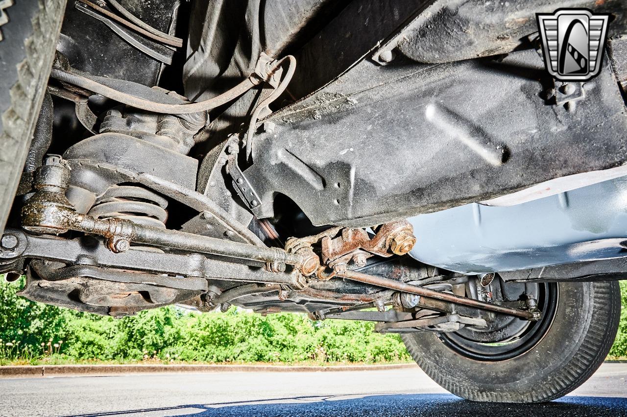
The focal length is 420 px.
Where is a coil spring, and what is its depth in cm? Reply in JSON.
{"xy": [132, 206], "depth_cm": 81.6}
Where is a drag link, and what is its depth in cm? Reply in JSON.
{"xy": [438, 295], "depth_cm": 109.4}
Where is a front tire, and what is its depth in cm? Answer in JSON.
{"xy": [539, 360], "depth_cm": 131.6}
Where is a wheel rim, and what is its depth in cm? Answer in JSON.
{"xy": [517, 340], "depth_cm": 139.2}
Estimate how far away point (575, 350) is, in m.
1.265
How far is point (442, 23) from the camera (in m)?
0.503
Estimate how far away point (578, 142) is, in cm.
53.2
